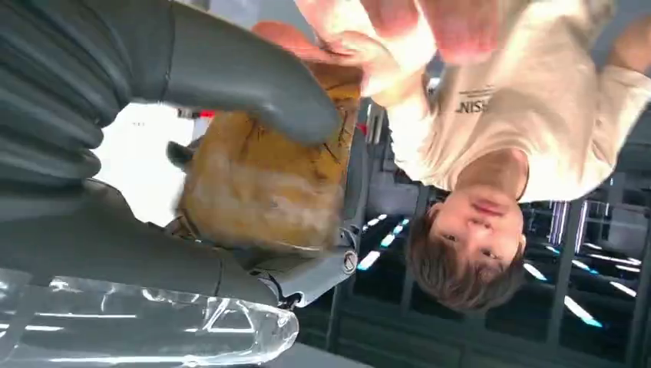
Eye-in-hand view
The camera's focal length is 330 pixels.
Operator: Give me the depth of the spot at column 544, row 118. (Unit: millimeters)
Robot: 588 millimeters
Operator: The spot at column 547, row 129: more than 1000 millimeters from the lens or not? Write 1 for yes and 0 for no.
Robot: 0
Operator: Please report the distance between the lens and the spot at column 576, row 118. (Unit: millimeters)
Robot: 590 millimeters
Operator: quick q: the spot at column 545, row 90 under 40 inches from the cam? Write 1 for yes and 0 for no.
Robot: 1
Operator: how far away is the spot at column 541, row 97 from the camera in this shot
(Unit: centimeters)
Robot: 59.5 centimeters
